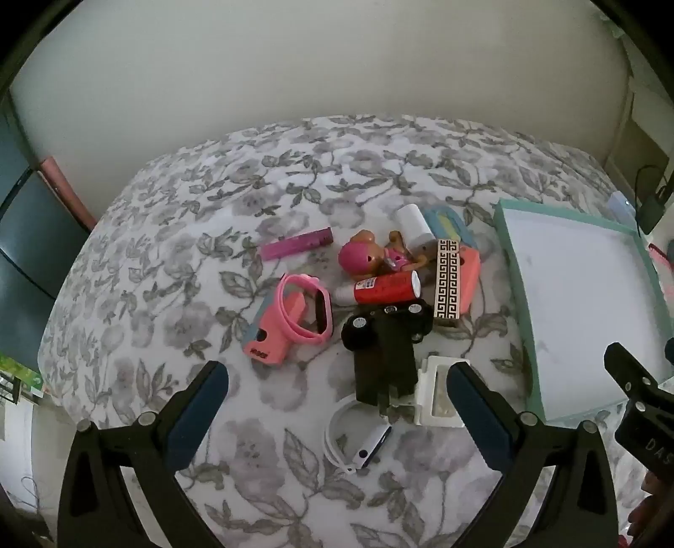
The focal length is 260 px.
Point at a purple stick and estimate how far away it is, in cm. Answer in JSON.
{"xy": [296, 243], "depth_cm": 27.5}
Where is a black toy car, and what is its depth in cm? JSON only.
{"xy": [385, 323], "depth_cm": 18.2}
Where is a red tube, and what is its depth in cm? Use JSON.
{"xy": [385, 288], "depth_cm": 20.1}
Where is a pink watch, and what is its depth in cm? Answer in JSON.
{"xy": [303, 309], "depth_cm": 22.6}
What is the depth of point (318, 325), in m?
0.222
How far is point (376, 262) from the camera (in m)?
0.225
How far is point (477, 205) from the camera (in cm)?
27.4
